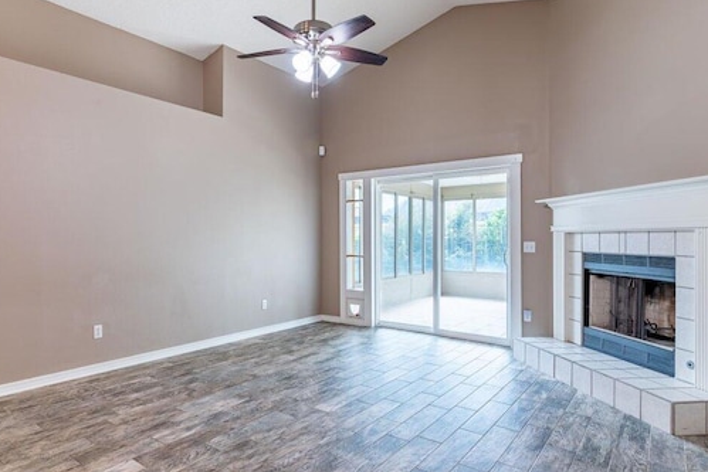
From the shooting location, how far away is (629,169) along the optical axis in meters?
3.96

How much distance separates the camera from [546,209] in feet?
16.4

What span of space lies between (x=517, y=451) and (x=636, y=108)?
119 inches

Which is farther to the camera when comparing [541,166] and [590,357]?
[541,166]

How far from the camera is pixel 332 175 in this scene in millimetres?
6660

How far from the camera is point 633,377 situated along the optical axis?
3509mm

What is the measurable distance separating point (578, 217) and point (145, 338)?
182 inches

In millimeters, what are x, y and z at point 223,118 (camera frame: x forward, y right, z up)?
(5273, -1661, 1488)

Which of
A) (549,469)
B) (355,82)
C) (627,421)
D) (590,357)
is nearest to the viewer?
(549,469)

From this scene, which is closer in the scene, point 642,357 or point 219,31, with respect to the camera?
point 642,357

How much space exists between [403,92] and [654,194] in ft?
11.0

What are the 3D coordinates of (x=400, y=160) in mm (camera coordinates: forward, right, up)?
(6005, 625, 1046)

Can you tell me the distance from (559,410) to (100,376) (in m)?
4.00

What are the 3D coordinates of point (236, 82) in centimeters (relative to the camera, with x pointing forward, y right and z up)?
(544, -154, 199)

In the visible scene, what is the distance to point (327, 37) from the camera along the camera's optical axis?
9.90 feet

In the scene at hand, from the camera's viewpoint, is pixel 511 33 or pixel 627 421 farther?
pixel 511 33

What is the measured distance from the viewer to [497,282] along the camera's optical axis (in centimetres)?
885

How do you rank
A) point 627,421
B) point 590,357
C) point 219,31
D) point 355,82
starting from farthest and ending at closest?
point 355,82 → point 219,31 → point 590,357 → point 627,421

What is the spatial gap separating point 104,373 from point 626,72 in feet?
18.3

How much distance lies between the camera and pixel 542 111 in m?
5.01

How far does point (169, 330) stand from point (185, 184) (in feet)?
5.50

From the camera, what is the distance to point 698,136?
3.38m

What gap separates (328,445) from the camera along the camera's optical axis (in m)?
2.70
